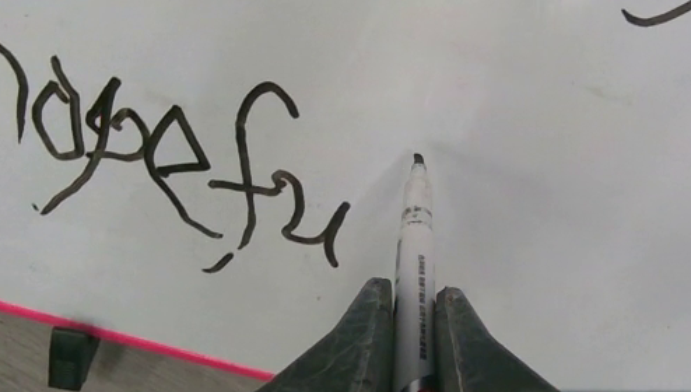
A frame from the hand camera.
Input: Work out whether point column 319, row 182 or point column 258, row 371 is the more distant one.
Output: Point column 258, row 371 is farther.
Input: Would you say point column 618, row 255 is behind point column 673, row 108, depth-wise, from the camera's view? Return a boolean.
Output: true
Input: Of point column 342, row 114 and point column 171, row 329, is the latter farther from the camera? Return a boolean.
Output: true
